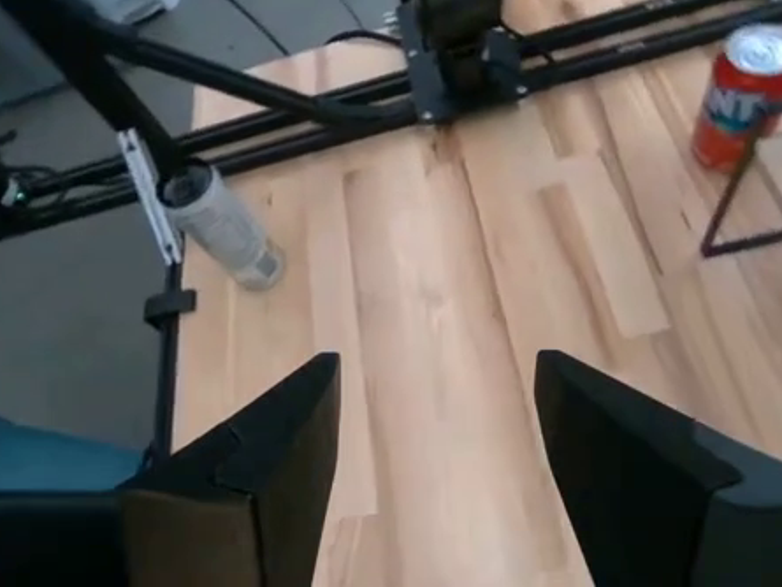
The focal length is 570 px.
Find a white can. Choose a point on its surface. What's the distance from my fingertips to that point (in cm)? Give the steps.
Where the fingertips would meet: pixel (445, 371), depth ≈ 10.9 cm
White can: pixel (209, 215), depth ≈ 48.9 cm
Forward = object depth - fingertip depth = 48.9 - 10.9 = 38.0 cm
Right of the fingertips ≈ -16.5 cm
Down from the fingertips ≈ -7.0 cm
Total distance = √(forward² + right² + down²) = √(38.0² + (-16.5)² + (-7.0)²) = 42.0 cm
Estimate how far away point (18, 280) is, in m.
1.852
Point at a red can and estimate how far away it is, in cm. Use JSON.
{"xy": [760, 60], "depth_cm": 44.2}
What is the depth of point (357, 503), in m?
0.476
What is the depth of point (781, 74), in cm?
43.4
